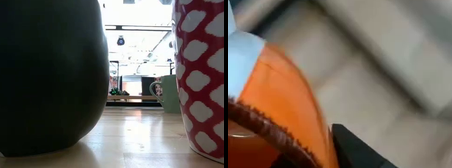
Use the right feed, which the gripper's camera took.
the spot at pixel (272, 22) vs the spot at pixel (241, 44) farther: The spot at pixel (272, 22).
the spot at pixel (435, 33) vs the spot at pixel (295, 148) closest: The spot at pixel (295, 148).
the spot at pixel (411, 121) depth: 0.361 metres.
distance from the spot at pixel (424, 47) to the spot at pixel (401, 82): 0.045 metres.
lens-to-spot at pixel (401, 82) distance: 0.318 metres.
